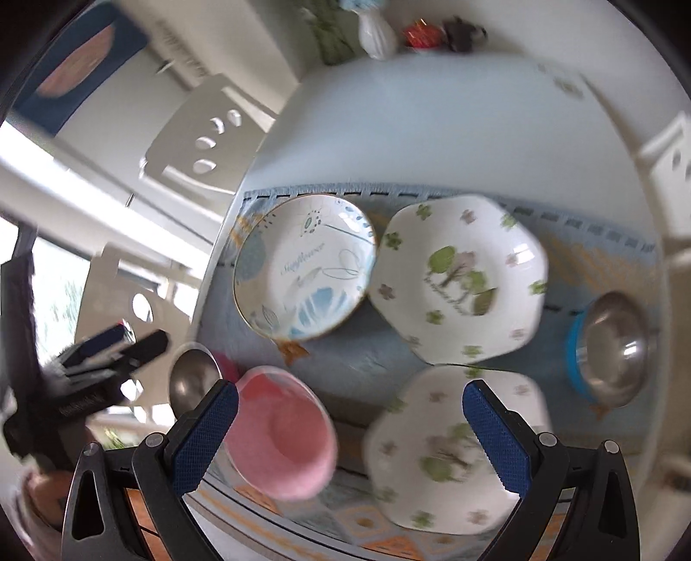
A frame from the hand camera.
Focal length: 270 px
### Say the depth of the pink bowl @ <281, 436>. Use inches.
11.7

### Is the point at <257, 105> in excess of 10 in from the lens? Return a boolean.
True

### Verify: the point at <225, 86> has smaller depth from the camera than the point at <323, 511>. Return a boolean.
False

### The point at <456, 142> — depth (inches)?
12.1

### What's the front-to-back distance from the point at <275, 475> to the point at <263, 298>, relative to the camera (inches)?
4.6

